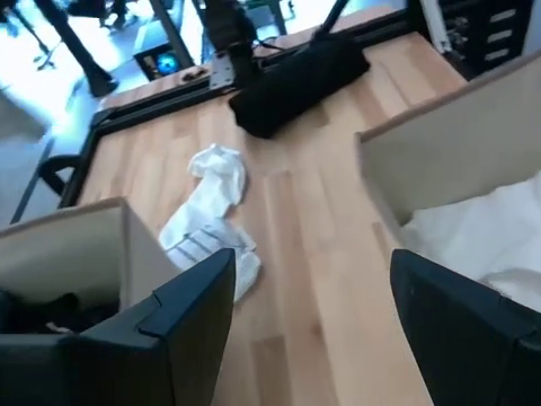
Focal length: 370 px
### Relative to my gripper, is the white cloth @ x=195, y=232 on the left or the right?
left

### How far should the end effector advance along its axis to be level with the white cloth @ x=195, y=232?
350 mm

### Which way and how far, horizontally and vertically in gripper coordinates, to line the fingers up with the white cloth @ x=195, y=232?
left: 125 mm, then down: 144 mm

